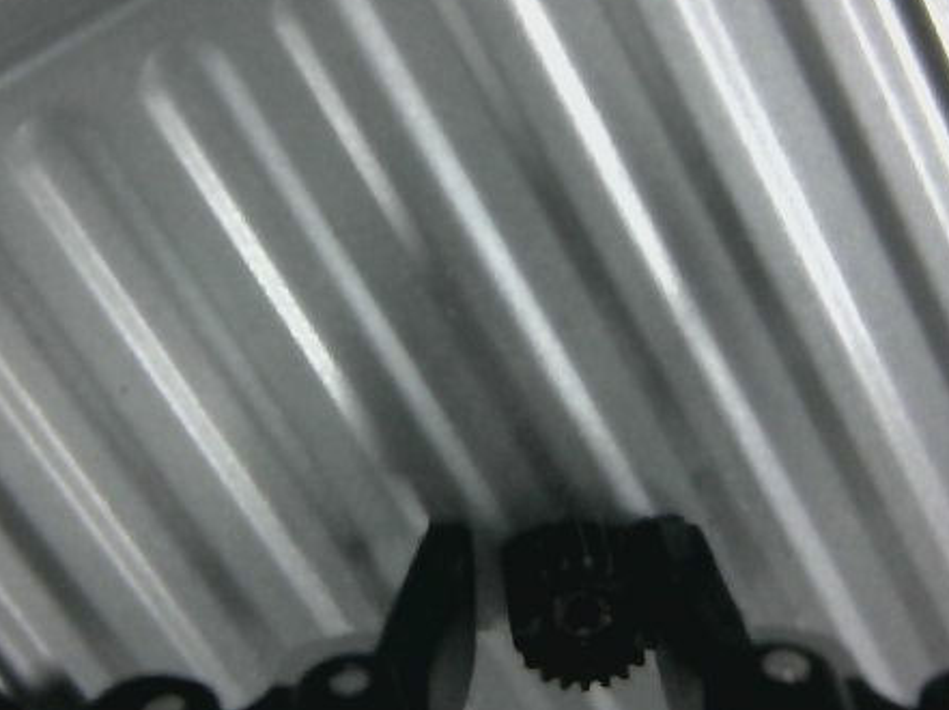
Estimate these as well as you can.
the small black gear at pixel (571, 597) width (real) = 0.7 inches.
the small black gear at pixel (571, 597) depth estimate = 5.7 inches.
